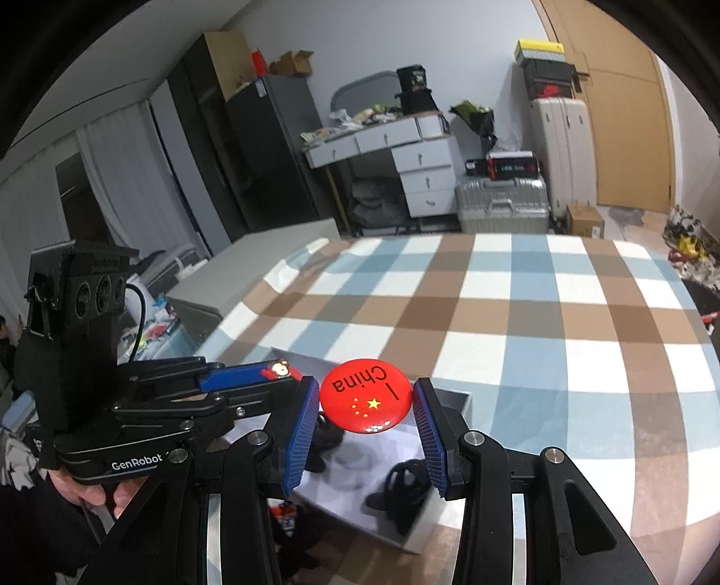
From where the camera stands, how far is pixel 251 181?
6.868 ft

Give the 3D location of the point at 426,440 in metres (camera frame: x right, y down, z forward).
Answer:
(0.021, 0.045, 0.090)

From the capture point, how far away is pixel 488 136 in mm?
1372

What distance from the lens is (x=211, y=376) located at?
0.490 ft

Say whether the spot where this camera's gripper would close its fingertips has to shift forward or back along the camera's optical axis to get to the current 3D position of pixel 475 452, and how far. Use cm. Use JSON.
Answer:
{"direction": "back", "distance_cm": 5.9}

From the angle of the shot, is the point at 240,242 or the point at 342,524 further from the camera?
the point at 240,242

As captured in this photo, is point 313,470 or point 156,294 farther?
point 156,294

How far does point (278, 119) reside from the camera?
151.5 centimetres

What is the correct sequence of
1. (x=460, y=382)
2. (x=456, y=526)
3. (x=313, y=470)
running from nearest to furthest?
1. (x=456, y=526)
2. (x=313, y=470)
3. (x=460, y=382)

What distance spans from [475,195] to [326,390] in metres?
1.350

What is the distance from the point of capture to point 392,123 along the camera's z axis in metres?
1.318

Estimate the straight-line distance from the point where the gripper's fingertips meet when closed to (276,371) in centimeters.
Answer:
6.3

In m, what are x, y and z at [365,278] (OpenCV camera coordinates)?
(-0.003, -0.056, 0.447)

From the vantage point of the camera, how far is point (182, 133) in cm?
193.0

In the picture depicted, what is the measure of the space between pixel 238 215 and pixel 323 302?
251.8cm

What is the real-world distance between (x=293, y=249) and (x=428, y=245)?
0.274m

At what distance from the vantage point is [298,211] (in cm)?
200.5

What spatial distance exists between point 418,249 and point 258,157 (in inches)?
76.82

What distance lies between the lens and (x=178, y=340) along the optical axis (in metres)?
0.746

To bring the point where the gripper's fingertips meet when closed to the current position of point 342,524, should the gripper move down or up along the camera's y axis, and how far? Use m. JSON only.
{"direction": "down", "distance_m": 0.116}

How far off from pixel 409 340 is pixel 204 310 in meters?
0.410

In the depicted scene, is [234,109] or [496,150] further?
[234,109]

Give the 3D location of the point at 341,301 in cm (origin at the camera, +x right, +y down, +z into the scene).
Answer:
(-3.8, -1.6, 40.9)

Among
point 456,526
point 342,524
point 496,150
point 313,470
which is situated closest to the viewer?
point 456,526

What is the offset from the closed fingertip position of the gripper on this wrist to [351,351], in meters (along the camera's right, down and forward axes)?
(-0.019, 0.008, 0.183)

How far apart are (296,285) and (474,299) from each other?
1.052ft

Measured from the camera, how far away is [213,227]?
104.37 inches
